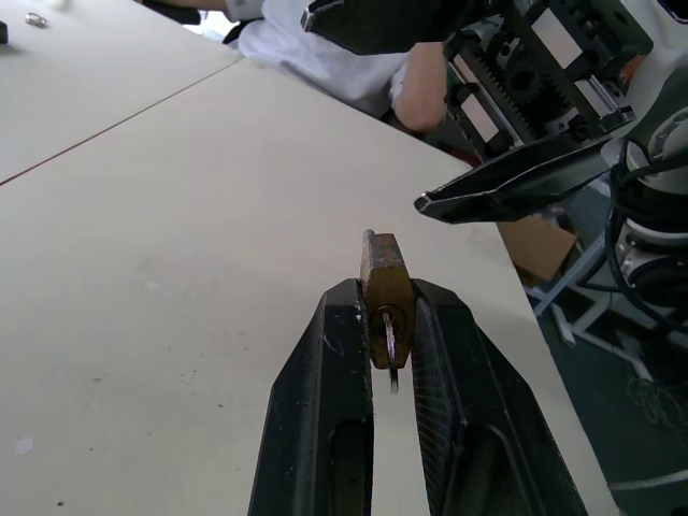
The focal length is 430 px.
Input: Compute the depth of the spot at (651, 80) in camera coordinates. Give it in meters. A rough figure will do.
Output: 0.14
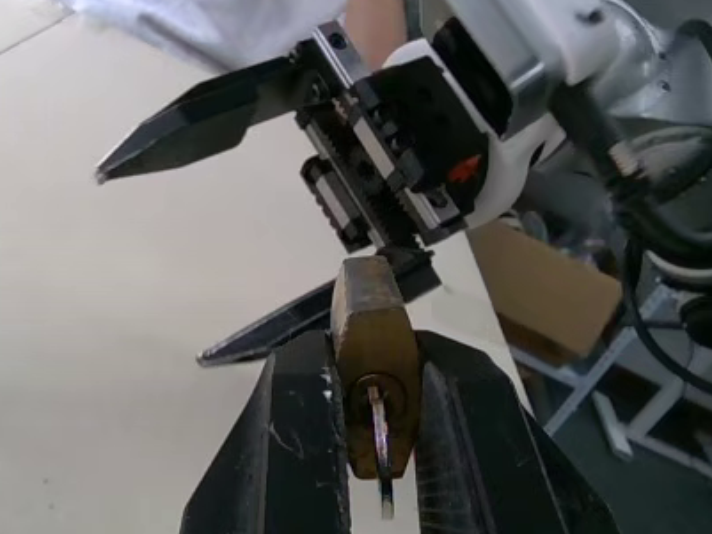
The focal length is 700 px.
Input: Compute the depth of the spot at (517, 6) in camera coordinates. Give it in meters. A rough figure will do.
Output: 0.18
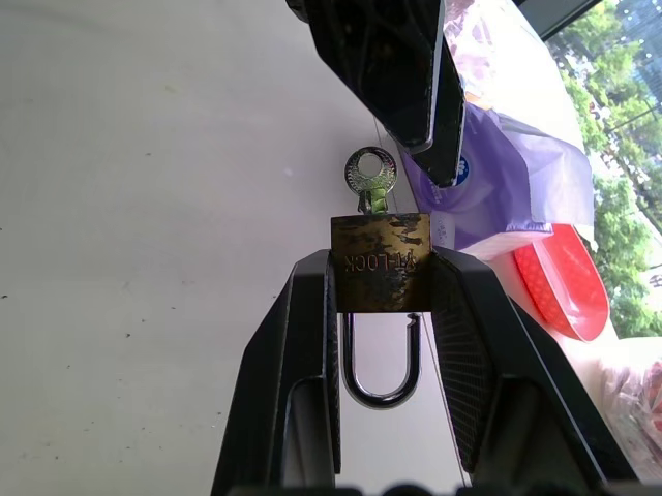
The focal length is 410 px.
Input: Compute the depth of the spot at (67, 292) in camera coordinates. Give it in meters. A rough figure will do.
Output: 0.15
